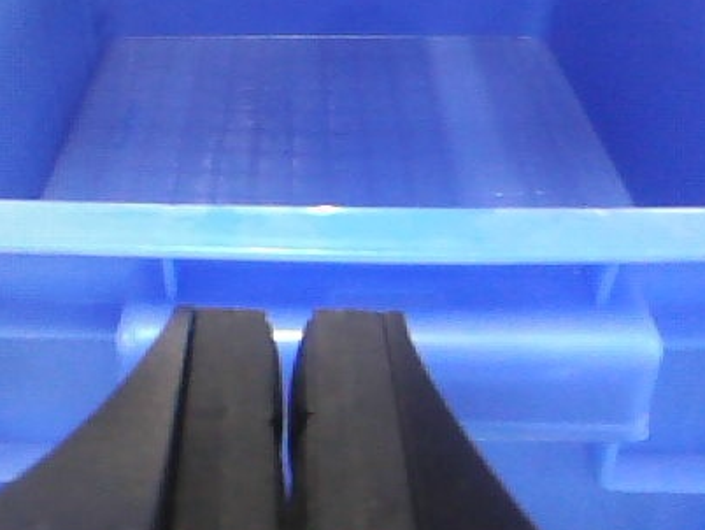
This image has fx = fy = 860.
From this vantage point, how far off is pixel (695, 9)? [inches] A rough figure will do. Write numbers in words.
Fourteen inches
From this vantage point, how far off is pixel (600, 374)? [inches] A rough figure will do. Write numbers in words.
Seven inches
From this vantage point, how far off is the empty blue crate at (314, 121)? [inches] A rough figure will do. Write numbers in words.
Nineteen inches
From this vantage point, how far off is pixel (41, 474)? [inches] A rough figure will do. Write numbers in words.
Three inches
